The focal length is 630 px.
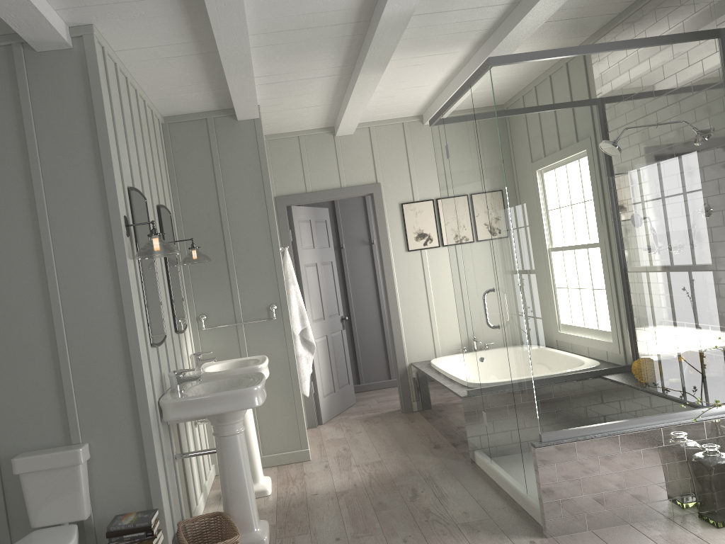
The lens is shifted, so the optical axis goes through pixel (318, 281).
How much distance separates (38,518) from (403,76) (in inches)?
145

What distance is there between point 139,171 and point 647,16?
313 centimetres

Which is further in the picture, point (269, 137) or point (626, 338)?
point (269, 137)

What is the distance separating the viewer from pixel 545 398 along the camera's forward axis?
309cm

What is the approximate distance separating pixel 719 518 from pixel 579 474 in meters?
0.62

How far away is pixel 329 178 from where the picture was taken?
5.90 metres

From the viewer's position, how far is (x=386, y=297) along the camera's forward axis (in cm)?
596

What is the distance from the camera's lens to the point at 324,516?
372 cm

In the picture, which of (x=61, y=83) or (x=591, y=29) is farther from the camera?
(x=591, y=29)

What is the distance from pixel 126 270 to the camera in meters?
3.04

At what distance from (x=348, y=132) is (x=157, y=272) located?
274 cm

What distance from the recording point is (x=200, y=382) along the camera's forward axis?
3.70 meters

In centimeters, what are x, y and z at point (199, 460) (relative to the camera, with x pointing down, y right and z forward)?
(120, -81, 423)

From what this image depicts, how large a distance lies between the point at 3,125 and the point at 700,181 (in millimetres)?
3438

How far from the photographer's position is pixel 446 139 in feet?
13.0

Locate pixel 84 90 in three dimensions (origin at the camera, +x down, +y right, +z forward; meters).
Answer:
(-0.93, -1.13, 3.04)

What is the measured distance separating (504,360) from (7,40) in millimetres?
3011

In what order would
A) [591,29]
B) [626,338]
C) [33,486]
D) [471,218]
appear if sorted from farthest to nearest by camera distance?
[591,29] → [471,218] → [626,338] → [33,486]

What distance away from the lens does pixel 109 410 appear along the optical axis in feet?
10.0

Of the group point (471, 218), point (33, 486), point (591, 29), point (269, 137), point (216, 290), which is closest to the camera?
point (33, 486)

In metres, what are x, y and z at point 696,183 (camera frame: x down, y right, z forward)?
(-0.49, 1.89, 3.13)

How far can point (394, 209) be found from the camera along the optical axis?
19.5 ft
